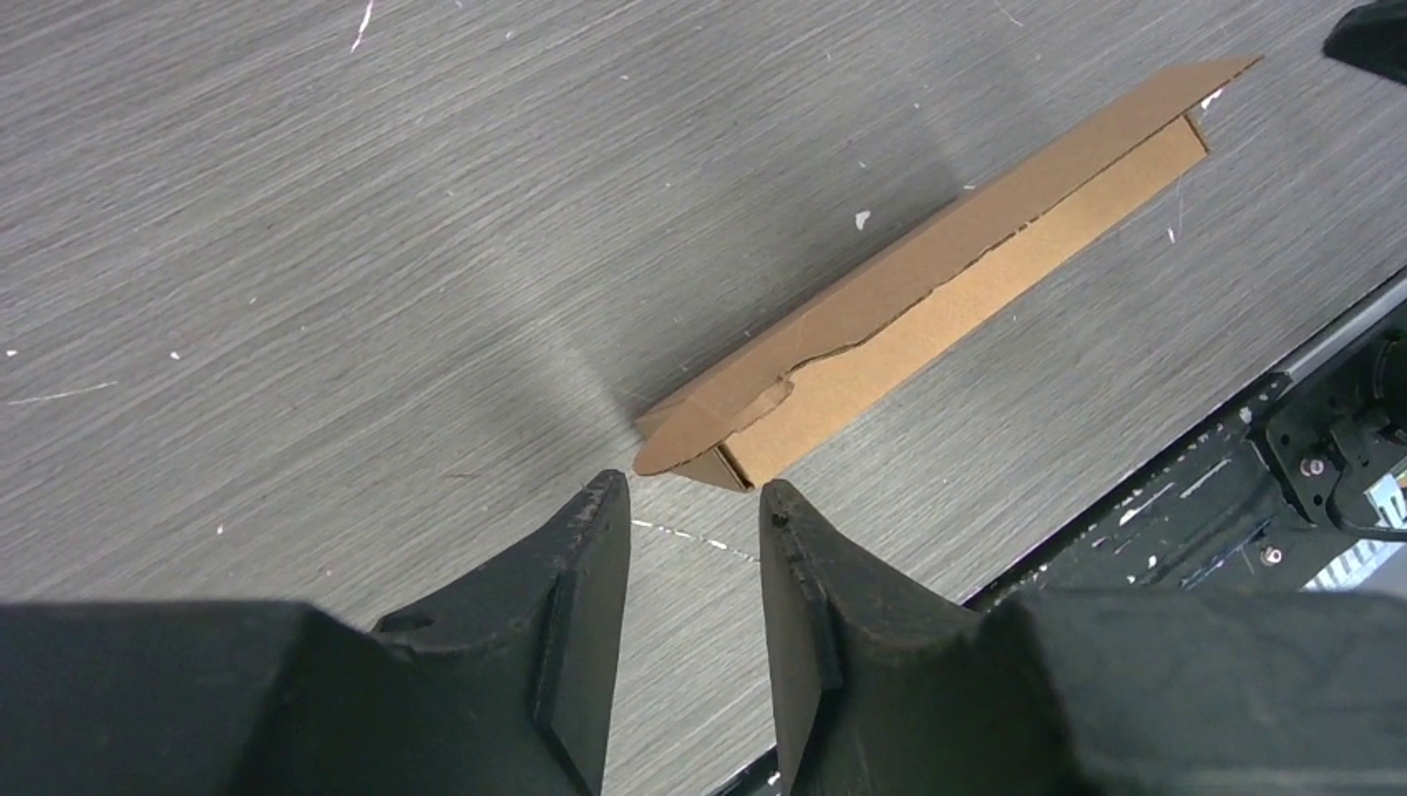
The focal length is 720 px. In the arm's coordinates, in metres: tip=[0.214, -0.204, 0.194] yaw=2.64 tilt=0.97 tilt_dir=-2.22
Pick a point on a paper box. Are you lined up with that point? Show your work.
Paper box: pixel (963, 282)
Going straight down, the gripper lands at: (610, 474)
Gap right in the image ≈ 0.089 m
Gap up in the image ≈ 0.059 m
Image right, in the arm's axes = (cos(yaw), sin(yaw)) = (cos(2.64), sin(2.64)) = (-0.877, 0.481)
Image up, in the arm's axes = (-sin(yaw), cos(yaw)) = (-0.481, -0.877)
Move = gap right × image right + gap up × image up = 0.089 × (-0.877, 0.481) + 0.059 × (-0.481, -0.877) = (-0.106, -0.009) m
Target = tip + move = (0.214, -0.204) + (-0.106, -0.009) = (0.108, -0.213) m
Distance to move = √((-0.106)² + (-0.009)²) = 0.106 m
Lined up (within 0.02 m)? 0.106 ≥ 0.02, so no
